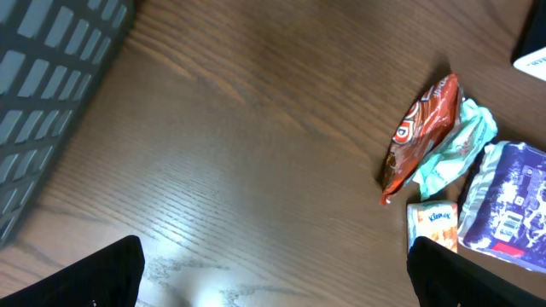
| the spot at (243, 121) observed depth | 12.3 in |
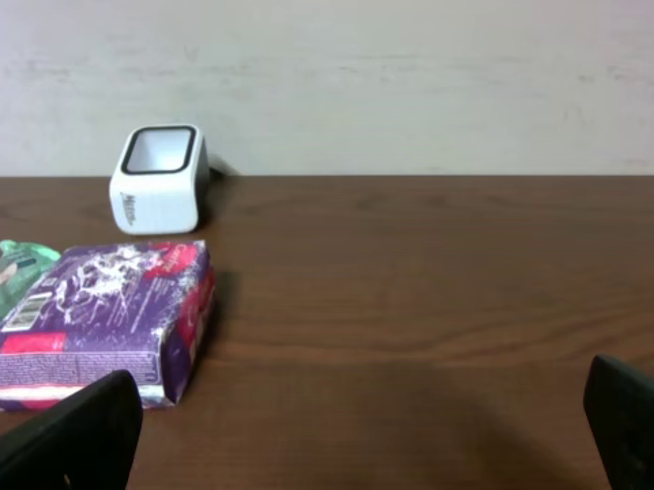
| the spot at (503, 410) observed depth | 10.9 in |
